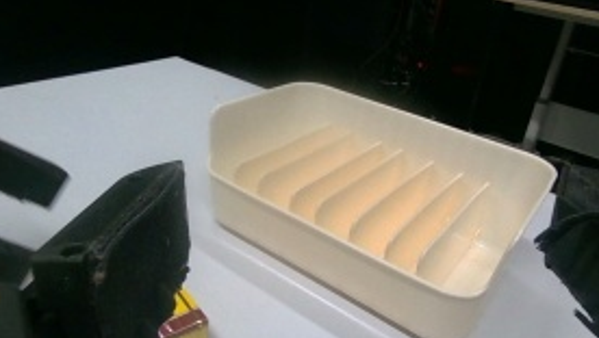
Operator: What's the distance from my viewpoint to the spot at (x=556, y=115) in meters?
Robot: 1.68
Operator: what is distance of the spot at (x=31, y=22) to the camera
Use meters.
Robot: 1.15
Operator: depth check: the spot at (x=591, y=5) beyond the spot at (x=515, y=111)? (Y/N)
Robot: N.
Operator: Please compare the spot at (x=274, y=24) and the spot at (x=109, y=42) and say which is nearer to the camera.
Robot: spot at (x=109, y=42)
Operator: How far is it from the spot at (x=274, y=24) over to the spot at (x=515, y=111) in meters?
Robot: 1.16
